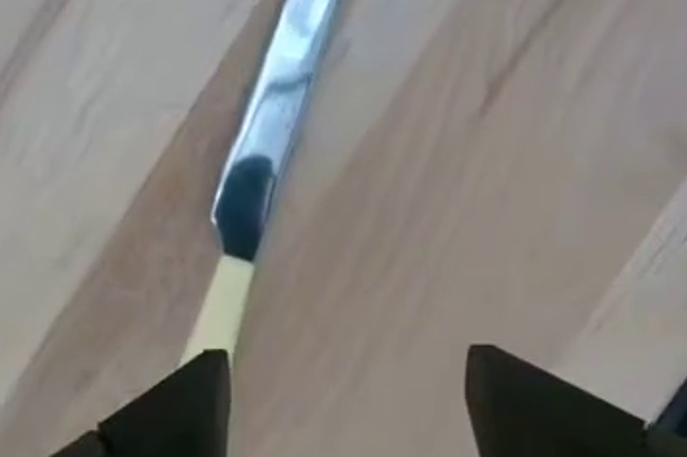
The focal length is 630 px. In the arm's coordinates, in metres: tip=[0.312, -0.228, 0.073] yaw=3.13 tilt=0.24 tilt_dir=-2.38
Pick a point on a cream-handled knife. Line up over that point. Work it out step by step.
Cream-handled knife: at (249, 236)
Spot straight below the gripper: (275, 276)
Error right in the picture: about -0.008 m
Error up in the picture: about 0.013 m
Picture right, in the arm's axes = (cos(yaw), sin(yaw)) = (cos(3.13), sin(3.13)) = (-1.000, 0.012)
Picture up, in the arm's axes = (-sin(yaw), cos(yaw)) = (-0.012, -1.000)
Move = error right * picture right + error up * picture up = -0.008 * (-1.000, 0.012) + 0.013 * (-0.012, -1.000) = (0.008, -0.013) m
New position = tip + move = (0.312, -0.228) + (0.008, -0.013) = (0.320, -0.241) m
Length of the move = sqrt(0.008^2 + (-0.013)^2) = 0.015 m
Lined up before the move (within 0.02 m)? 0.015 < 0.02, so yes
